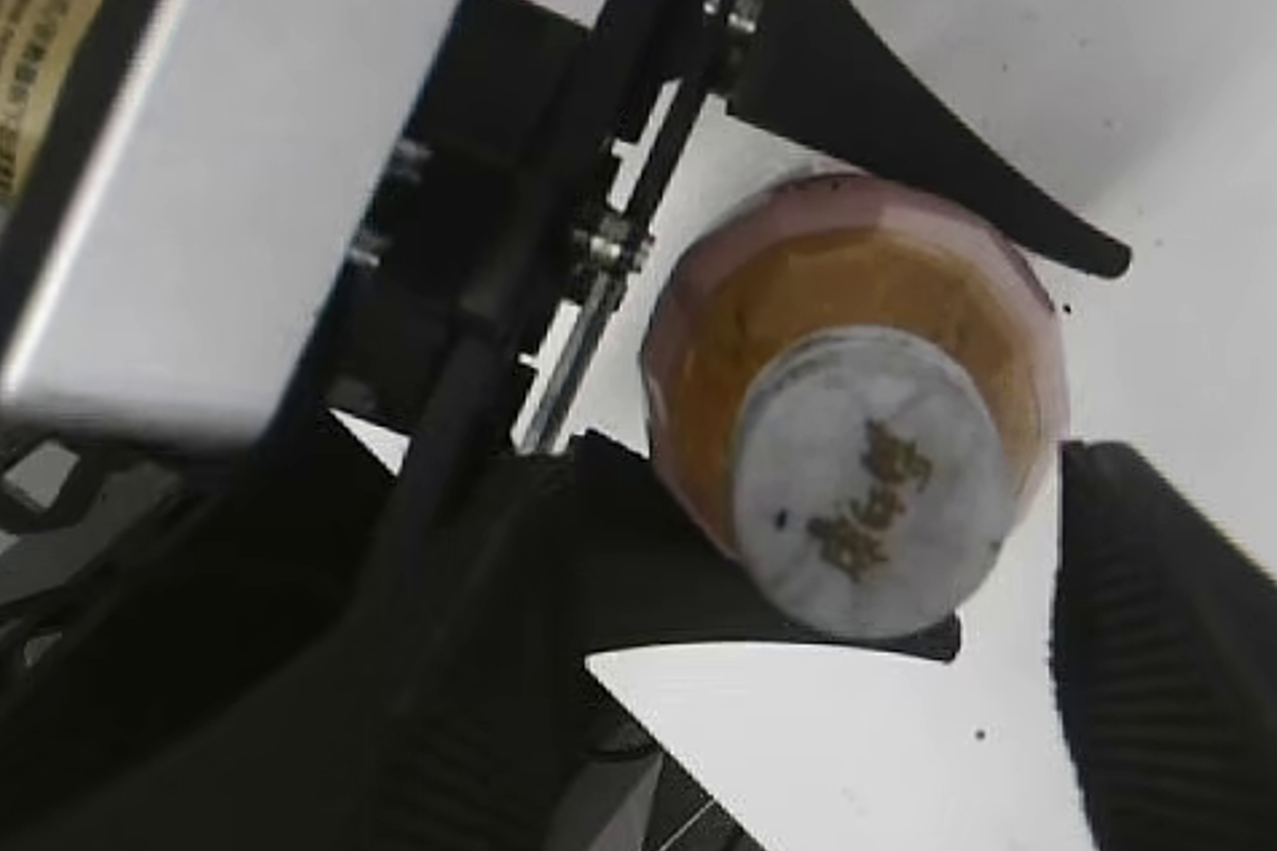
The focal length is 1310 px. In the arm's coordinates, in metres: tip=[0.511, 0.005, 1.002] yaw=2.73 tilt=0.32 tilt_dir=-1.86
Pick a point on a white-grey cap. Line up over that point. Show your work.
White-grey cap: at (870, 471)
Spot straight below the gripper: (827, 519)
Error right in the picture ≈ 0.004 m
Error up in the picture ≈ 0.005 m
Picture right, in the arm's axes = (cos(yaw), sin(yaw)) = (cos(2.73), sin(2.73)) = (-0.916, 0.400)
Picture up, in the arm's axes = (-sin(yaw), cos(yaw)) = (-0.400, -0.916)
Move = error right * picture right + error up * picture up = 0.004 * (-0.916, 0.400) + 0.005 * (-0.400, -0.916) = (-0.006, -0.003) m
Goal = tip + move = (0.511, 0.005) + (-0.006, -0.003) = (0.505, 0.002) m
Distance to move = sqrt((-0.006)^2 + (-0.003)^2) = 0.007 m
Lined up before the move (within 0.02 m)? 0.007 < 0.02, so yes
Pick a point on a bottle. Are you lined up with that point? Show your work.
Bottle: at (851, 355)
Spot straight below the gripper: (827, 519)
Error right in the picture ≈ 0.003 m
Error up in the picture ≈ 0.016 m
Picture right, in the arm's axes = (cos(yaw), sin(yaw)) = (cos(2.73), sin(2.73)) = (-0.916, 0.400)
Picture up, in the arm's axes = (-sin(yaw), cos(yaw)) = (-0.400, -0.916)
Move = error right * picture right + error up * picture up = 0.003 * (-0.916, 0.400) + 0.016 * (-0.400, -0.916) = (-0.009, -0.013) m
Goal = tip + move = (0.511, 0.005) + (-0.009, -0.013) = (0.502, -0.008) m
Distance to move = sqrt((-0.009)^2 + (-0.013)^2) = 0.016 m
Lined up (within 0.02 m)? 0.016 < 0.02, so yes
